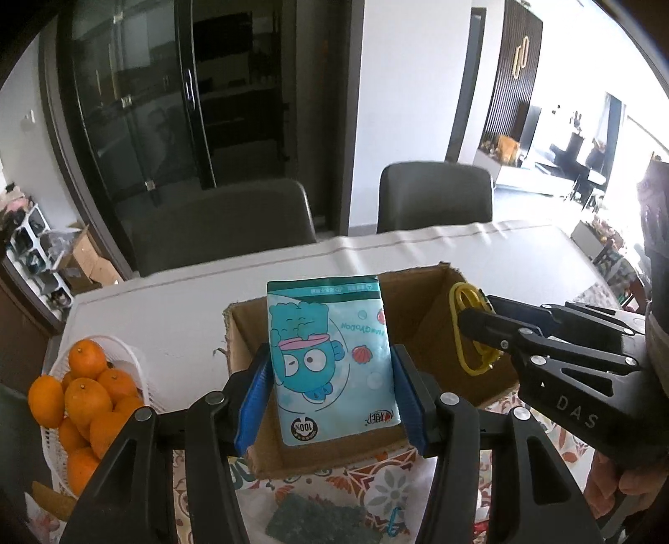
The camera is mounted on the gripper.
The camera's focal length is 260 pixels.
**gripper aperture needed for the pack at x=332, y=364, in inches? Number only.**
2.0

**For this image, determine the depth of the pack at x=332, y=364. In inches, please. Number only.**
4.0

